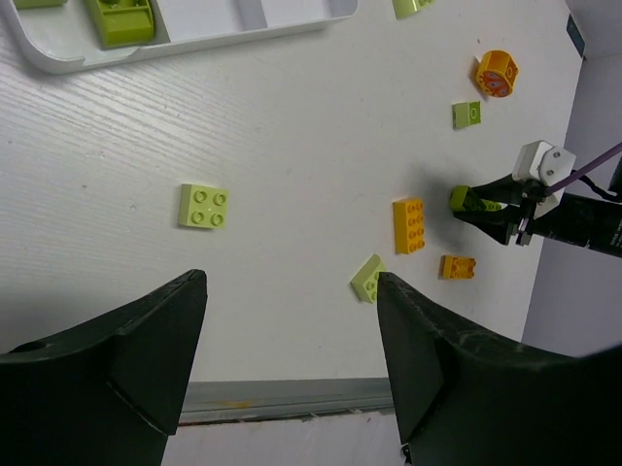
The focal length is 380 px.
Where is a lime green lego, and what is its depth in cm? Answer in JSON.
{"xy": [204, 204], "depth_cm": 29.2}
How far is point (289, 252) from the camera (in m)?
0.37
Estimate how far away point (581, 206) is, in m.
0.42
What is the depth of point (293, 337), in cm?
38.9
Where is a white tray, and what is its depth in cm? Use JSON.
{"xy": [56, 38], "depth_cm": 23.4}
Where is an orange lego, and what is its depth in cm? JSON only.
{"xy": [409, 217], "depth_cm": 45.3}
